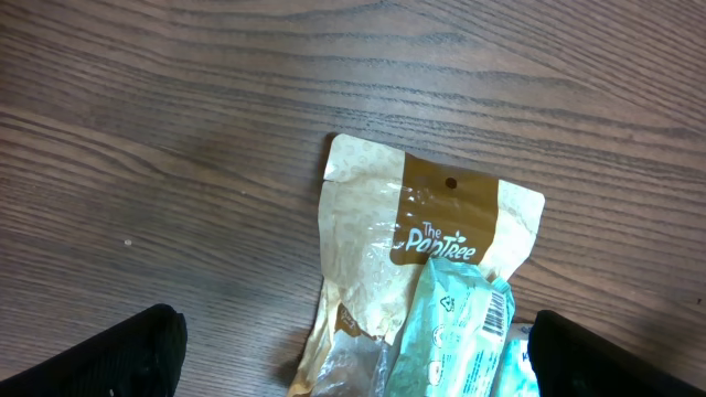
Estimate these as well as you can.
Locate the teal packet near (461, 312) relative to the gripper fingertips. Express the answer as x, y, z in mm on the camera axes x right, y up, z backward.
(61, -30, -106)

